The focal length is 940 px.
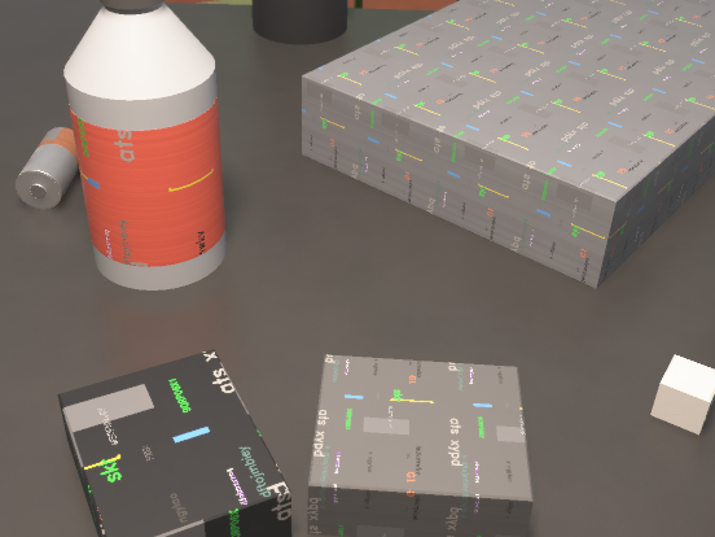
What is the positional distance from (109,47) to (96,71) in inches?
0.48

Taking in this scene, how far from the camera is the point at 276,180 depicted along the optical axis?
563mm

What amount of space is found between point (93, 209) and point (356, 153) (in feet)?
0.54

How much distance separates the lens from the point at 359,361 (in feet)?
1.30

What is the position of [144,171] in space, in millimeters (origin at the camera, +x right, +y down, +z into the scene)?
(-99, -45, 434)

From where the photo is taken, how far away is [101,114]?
41.9 centimetres

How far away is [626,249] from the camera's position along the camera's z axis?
0.50 meters

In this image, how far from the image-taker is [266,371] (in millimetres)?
431

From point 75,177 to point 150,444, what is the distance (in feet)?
0.83

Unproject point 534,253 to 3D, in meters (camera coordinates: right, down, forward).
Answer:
(0.094, -0.008, 0.503)

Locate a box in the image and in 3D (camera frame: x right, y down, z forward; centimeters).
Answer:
(175,467), at (-6.7, 7.3, 34.7)

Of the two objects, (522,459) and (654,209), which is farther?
(654,209)

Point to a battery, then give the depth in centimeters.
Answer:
[49, 170], 51.9 centimeters

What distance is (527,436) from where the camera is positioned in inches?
15.93

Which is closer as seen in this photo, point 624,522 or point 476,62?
point 624,522

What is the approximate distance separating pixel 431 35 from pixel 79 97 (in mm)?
265

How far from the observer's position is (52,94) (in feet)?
2.12

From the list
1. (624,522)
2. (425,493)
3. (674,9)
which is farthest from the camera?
(674,9)

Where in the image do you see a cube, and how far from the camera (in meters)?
(687, 394), 0.400 meters

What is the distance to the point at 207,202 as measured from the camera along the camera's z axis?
46.4 cm
